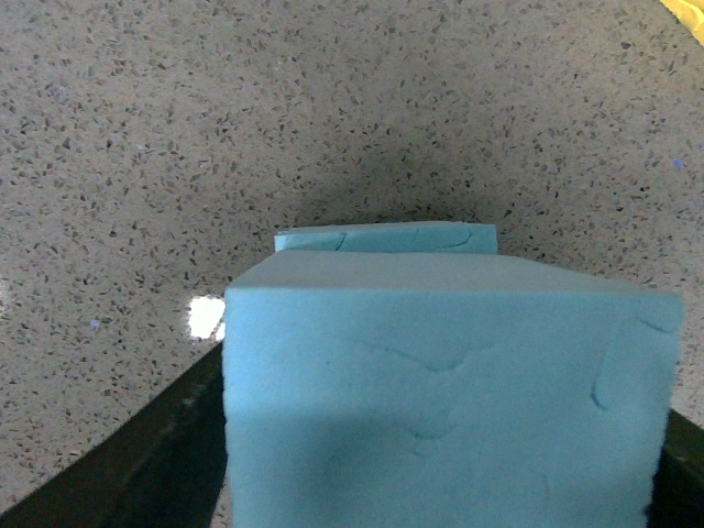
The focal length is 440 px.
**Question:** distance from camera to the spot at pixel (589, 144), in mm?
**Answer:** Approximately 178 millimeters

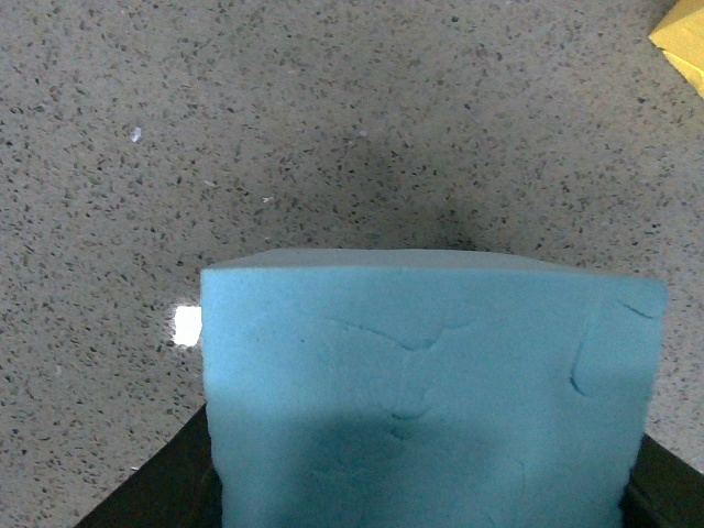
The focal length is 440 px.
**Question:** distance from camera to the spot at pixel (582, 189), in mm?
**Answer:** Approximately 196 millimeters

